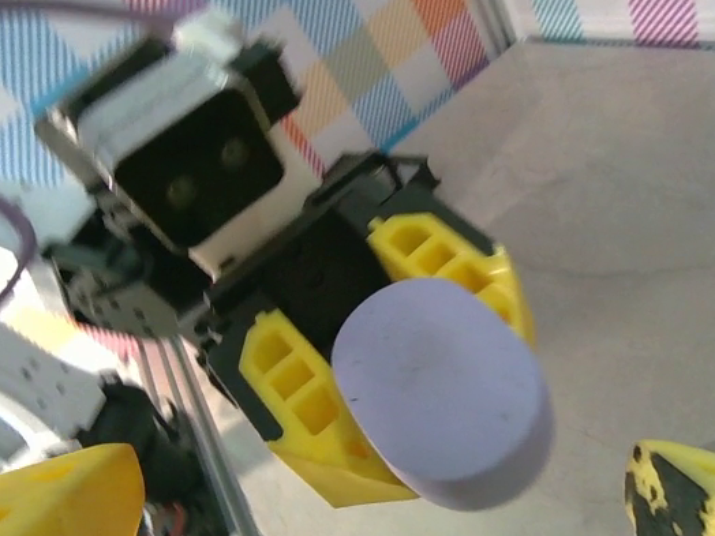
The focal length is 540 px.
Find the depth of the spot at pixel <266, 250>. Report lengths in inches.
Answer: Looks like 7.0 in.
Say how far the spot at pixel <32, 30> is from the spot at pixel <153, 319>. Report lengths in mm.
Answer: Just about 533 mm.
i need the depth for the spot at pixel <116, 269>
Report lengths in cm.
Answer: Around 27.1 cm.
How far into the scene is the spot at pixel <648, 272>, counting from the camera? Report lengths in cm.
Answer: 44.8 cm, roughly.
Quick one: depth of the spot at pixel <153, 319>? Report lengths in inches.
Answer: I'd estimate 11.3 in.
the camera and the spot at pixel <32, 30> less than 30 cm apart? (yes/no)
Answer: No
